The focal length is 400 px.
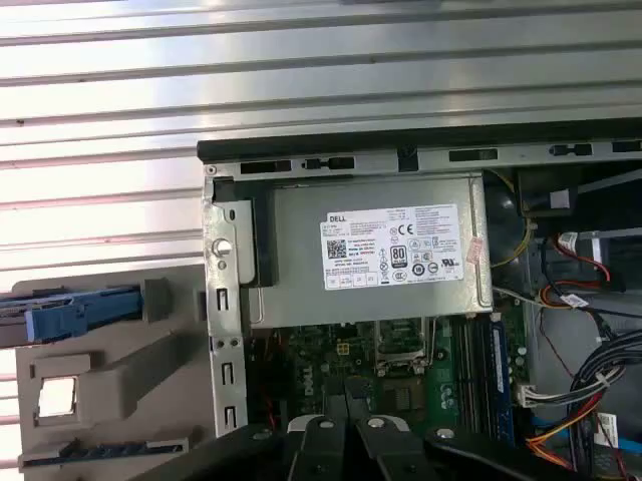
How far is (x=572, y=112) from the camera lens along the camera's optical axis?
393 mm

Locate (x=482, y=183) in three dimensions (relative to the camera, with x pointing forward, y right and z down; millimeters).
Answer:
(223, 92, -34)

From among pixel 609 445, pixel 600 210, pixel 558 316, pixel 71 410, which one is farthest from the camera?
pixel 558 316

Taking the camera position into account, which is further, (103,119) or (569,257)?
(103,119)

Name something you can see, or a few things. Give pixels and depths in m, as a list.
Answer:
- disk (71, 314): 0.235 m

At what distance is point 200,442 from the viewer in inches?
14.23

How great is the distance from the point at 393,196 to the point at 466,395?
0.228m

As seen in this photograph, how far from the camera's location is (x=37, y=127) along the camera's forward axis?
0.381m

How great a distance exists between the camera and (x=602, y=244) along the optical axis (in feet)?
0.963

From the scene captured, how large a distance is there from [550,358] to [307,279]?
0.947 ft

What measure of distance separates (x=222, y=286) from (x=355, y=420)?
10.8cm

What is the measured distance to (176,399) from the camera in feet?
1.192

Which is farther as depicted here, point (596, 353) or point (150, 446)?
point (150, 446)

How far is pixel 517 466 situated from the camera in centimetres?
9.2

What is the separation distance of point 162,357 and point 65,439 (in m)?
0.144

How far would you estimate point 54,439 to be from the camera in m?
0.356

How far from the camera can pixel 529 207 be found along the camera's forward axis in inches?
9.03

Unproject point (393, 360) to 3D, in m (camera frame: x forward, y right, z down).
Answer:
(0.352, 0.066, 0.102)
